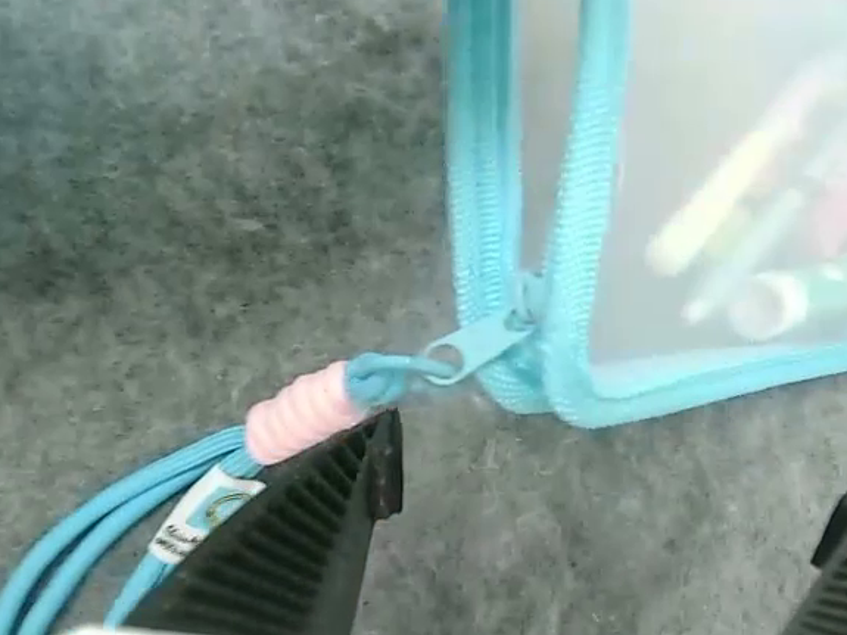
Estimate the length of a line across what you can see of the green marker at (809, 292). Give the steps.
True size ≈ 1.9 cm
Endpoints: (801, 268), (818, 317)
Size in pixels = √((818 - 801)² + (317 - 268)²) = 52 px
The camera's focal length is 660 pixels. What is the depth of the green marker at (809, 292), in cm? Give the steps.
Depth = focal length · true size / size in pixels = 660 · 1.9 / 52 = 24.1 cm
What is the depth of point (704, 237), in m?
0.220
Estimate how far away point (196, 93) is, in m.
0.182
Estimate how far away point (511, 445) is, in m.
0.209
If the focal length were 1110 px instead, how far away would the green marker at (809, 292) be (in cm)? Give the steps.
Depth = focal length · true size / size in pixels = 1110 · 1.9 / 52 = 40.6 cm
